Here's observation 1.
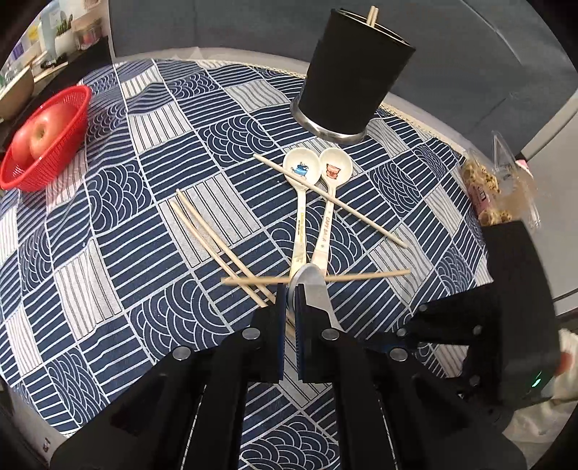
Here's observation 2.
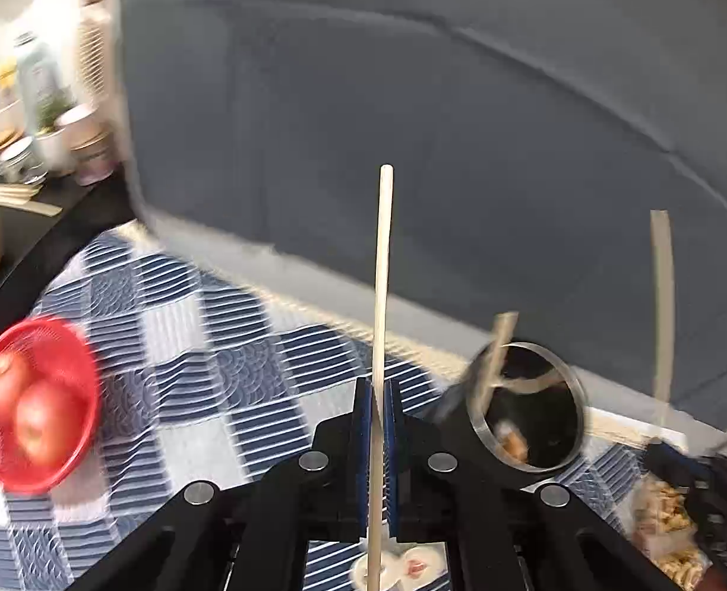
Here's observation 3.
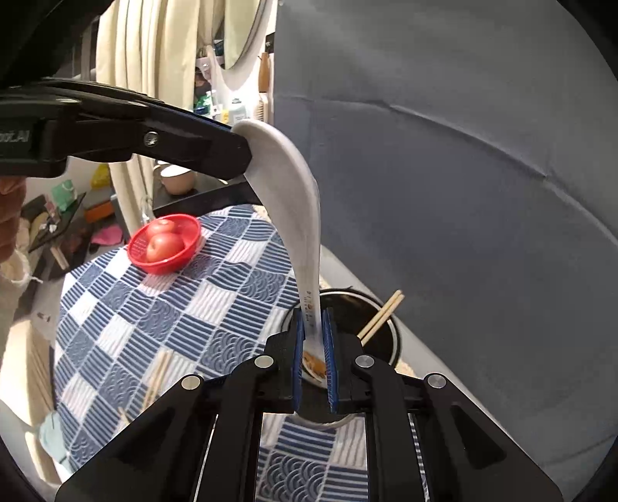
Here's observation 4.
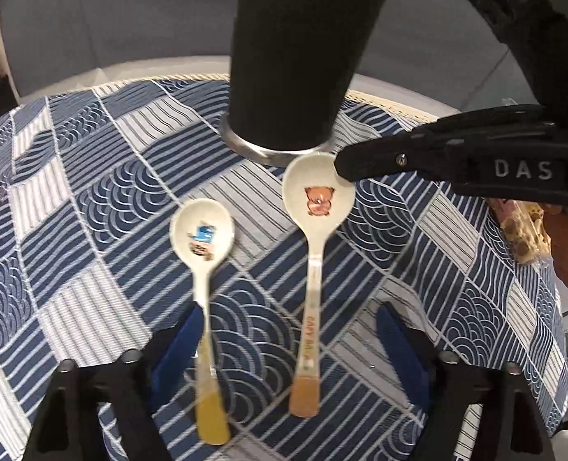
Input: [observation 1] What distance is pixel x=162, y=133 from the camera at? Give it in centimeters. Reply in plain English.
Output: Its depth is about 21 cm.
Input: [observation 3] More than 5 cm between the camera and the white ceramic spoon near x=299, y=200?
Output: yes
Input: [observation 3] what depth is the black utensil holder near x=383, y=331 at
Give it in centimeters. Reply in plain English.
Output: Somewhere near 21 cm.
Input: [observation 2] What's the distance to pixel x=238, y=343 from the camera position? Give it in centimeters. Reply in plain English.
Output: 37 cm from the camera.
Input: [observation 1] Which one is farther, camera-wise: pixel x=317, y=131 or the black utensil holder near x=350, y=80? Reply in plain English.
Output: It's pixel x=317, y=131.
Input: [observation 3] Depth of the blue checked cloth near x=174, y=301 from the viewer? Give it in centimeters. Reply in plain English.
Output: Estimated at 38 cm.
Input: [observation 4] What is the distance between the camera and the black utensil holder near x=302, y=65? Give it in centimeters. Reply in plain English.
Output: The camera is 14 cm from the black utensil holder near x=302, y=65.
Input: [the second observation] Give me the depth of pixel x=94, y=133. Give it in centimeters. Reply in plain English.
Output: Approximately 35 cm.
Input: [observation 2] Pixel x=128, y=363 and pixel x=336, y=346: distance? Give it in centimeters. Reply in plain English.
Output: Best guess: 23 cm.
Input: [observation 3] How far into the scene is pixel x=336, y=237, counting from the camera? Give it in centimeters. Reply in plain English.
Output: 47 cm.
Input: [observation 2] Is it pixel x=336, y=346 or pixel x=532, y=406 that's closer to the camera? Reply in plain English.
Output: Pixel x=532, y=406 is the nearer one.
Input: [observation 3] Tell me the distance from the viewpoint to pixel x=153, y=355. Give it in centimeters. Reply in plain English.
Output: Somewhere near 30 cm.
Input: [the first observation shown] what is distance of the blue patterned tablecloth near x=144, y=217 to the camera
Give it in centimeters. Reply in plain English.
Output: 17 cm, roughly.
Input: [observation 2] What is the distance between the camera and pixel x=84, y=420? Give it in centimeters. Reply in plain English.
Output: The depth is 24 cm.
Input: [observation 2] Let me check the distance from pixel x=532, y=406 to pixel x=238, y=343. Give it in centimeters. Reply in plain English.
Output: About 29 cm, straight-line.
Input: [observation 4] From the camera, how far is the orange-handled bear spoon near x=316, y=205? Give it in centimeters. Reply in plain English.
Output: It's 15 cm away.
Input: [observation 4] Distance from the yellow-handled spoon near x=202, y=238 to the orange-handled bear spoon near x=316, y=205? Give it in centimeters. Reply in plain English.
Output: Looks like 8 cm.
